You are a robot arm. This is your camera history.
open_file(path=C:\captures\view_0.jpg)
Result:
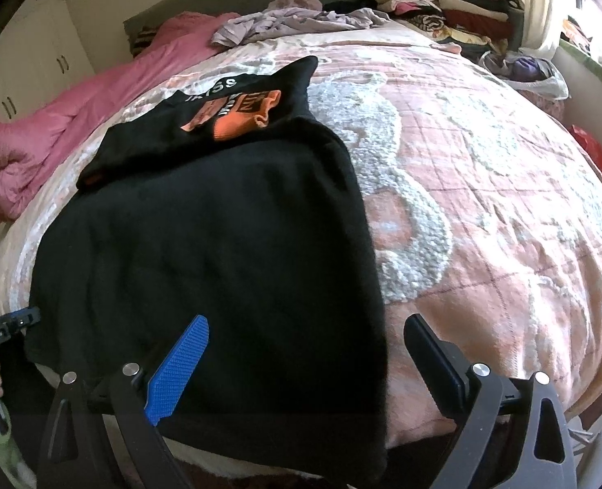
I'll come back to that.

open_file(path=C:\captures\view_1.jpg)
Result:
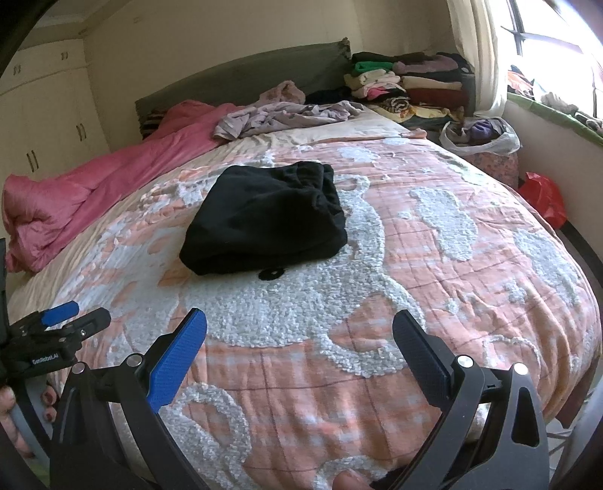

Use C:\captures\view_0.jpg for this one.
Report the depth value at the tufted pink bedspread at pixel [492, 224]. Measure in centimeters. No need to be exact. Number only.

13

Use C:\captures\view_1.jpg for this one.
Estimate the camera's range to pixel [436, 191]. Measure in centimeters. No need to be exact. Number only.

33

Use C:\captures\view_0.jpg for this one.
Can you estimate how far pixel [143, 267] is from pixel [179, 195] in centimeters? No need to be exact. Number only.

7

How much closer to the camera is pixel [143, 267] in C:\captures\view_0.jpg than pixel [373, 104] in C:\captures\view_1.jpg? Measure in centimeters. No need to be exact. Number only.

121

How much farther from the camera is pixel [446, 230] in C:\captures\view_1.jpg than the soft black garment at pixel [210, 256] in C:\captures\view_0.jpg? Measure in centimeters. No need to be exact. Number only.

10

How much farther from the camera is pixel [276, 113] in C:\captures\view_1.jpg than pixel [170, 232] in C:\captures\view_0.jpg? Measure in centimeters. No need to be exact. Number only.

81

